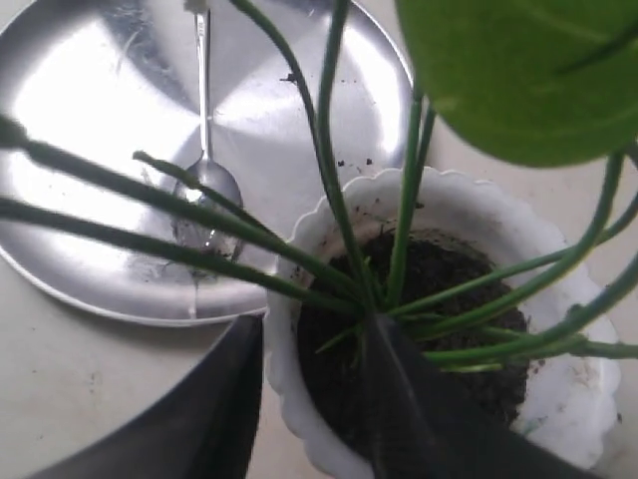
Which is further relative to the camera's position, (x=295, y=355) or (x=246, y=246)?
(x=246, y=246)

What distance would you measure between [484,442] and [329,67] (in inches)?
11.21

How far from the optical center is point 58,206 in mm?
267

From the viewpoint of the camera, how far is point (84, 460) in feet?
0.203

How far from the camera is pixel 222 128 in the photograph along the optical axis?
0.300 meters

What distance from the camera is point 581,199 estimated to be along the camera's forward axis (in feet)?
0.980

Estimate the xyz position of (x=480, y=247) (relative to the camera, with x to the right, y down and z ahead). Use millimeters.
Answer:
(70, 12, 210)

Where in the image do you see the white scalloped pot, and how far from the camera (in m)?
(469,190), 0.196 m

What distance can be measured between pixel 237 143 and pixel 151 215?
6.7 cm

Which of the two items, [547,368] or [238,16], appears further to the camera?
[238,16]

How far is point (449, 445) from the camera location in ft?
0.218

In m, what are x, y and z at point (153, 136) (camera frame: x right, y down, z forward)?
(-0.098, -0.049, 0.293)

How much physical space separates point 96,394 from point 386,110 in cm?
22.6

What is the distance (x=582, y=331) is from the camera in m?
0.179

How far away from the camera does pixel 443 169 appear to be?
30.3 cm

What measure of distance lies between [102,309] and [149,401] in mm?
48

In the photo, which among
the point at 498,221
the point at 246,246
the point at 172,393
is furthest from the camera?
the point at 246,246

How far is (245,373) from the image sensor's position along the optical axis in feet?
0.297

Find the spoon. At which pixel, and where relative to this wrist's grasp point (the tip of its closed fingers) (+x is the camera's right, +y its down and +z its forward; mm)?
[204, 130], offset (-68, -86, 178)

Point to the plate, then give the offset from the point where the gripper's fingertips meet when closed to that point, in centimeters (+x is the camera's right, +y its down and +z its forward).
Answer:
(80, 120), offset (-13.9, -9.0, 17.2)
